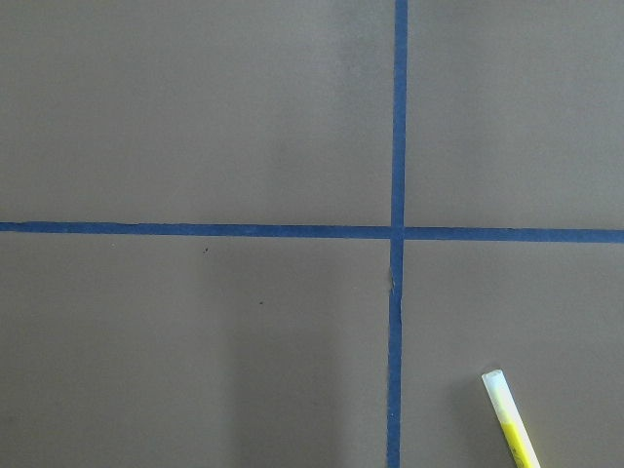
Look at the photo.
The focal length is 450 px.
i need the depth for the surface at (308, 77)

37.9 centimetres

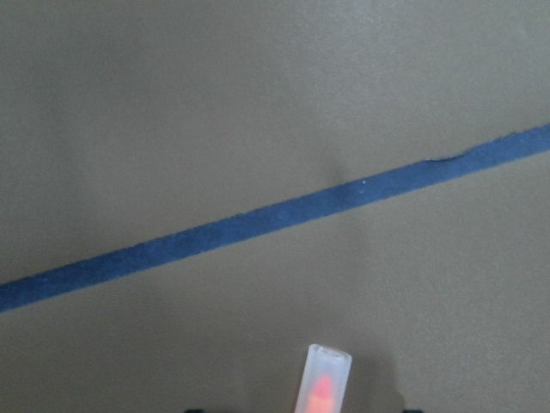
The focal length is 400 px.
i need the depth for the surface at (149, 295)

15.2 centimetres

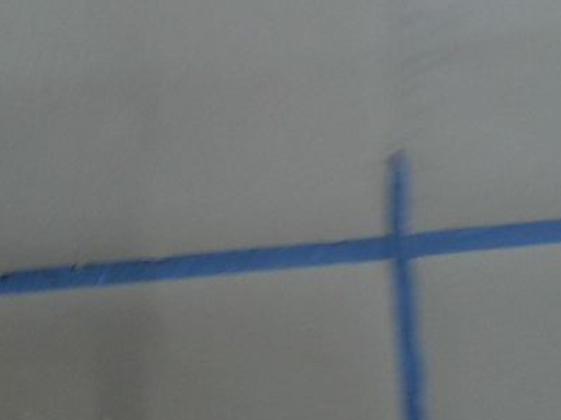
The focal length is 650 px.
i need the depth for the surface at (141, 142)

28.0 centimetres

